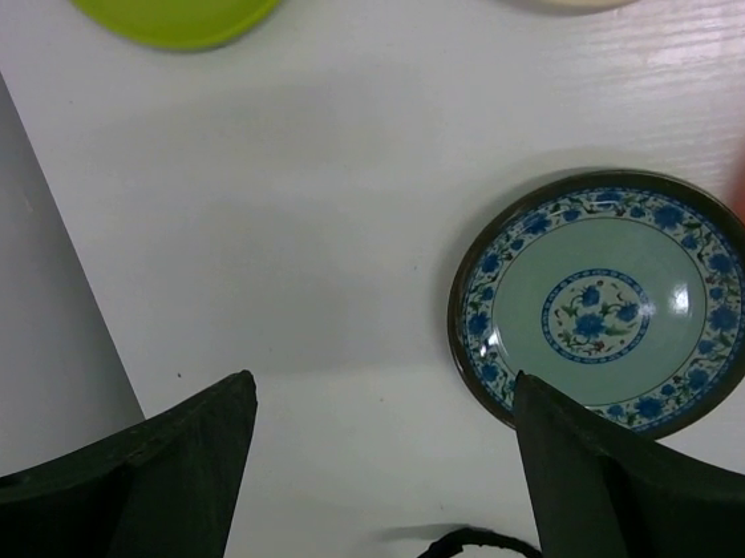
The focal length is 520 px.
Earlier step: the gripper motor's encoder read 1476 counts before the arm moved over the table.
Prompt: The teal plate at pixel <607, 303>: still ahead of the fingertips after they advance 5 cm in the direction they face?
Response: Yes

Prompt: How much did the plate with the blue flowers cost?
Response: Can't tell from the photo.

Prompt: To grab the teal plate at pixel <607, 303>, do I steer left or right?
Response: Right

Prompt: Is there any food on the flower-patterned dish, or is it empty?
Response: The flower-patterned dish is empty.

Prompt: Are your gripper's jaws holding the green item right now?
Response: No, they aren't.

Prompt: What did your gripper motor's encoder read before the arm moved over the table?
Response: 1476 counts

